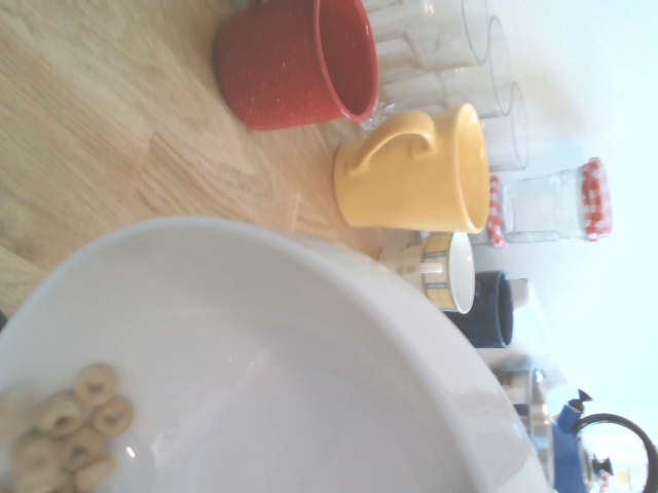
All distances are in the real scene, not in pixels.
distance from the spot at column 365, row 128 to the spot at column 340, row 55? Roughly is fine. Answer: 6 in.
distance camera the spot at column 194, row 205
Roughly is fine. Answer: 14 in.
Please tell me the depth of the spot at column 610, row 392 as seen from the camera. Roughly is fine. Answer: 41 in.
